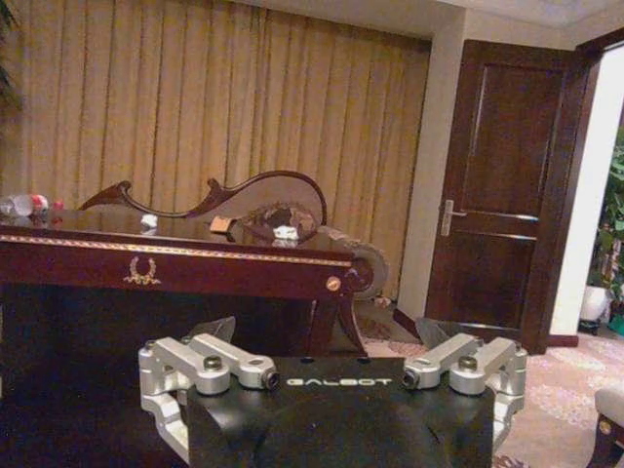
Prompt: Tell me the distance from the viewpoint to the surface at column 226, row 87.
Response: 3.006 m

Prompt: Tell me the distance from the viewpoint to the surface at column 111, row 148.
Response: 2.919 m

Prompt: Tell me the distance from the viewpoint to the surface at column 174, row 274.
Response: 1.053 m

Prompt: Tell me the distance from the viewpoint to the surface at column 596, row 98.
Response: 2.481 m

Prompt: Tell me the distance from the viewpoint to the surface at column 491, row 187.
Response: 2.477 m

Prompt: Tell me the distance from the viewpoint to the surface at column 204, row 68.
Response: 2.963 m

